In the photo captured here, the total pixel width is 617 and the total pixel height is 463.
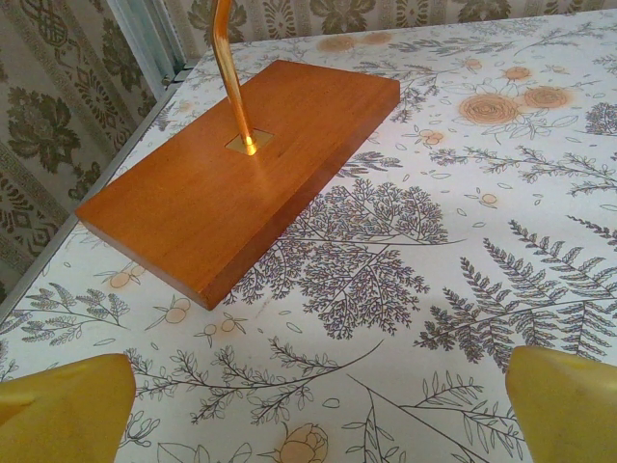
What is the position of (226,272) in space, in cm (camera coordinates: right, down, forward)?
(-4.3, 2.0, 19.0)

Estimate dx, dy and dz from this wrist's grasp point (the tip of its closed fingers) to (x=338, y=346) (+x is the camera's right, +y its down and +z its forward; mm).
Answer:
(10, 17, 76)

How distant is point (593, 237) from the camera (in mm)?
186

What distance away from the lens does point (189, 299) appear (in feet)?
0.655

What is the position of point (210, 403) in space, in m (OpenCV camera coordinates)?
(-0.044, 0.074, 0.161)

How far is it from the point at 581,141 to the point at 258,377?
0.237 m

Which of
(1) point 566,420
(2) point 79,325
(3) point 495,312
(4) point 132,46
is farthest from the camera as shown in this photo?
(4) point 132,46

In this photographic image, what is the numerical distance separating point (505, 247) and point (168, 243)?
17.8 cm

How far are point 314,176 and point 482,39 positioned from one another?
0.782 ft

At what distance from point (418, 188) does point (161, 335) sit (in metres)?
0.165

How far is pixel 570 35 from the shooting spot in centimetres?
32.0

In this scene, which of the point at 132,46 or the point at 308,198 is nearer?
the point at 308,198

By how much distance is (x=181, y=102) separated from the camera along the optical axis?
0.347 metres

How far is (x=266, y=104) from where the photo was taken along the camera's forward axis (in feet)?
0.934

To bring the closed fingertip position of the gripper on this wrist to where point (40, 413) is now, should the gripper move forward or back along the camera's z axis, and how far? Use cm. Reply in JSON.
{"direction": "back", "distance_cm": 2.8}

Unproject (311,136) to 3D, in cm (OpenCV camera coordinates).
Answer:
(0.0, -6.3, 24.9)

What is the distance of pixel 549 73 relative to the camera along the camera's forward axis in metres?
0.287

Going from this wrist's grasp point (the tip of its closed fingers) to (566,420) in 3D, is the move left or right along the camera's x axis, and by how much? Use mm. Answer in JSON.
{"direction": "right", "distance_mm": 48}

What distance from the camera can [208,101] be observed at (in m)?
0.341

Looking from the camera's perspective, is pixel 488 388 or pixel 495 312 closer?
pixel 488 388

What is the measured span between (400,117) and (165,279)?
0.650ft

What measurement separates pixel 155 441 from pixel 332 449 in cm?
7.4

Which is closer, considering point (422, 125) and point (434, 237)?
point (434, 237)

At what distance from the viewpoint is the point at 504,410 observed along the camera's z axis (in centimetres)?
14.2

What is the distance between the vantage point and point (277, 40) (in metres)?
0.408

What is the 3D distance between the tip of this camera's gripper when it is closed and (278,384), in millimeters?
78

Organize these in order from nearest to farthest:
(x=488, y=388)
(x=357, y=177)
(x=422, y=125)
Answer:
(x=488, y=388)
(x=357, y=177)
(x=422, y=125)
